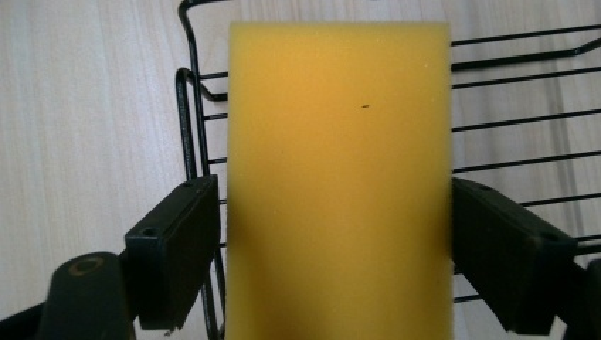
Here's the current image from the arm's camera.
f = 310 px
What's the depth to the point at column 244, row 211? Measure in mm. Just the number.
95
Is there a sponge in view?
Yes
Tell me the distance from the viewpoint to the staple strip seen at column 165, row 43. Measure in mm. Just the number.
Not in view
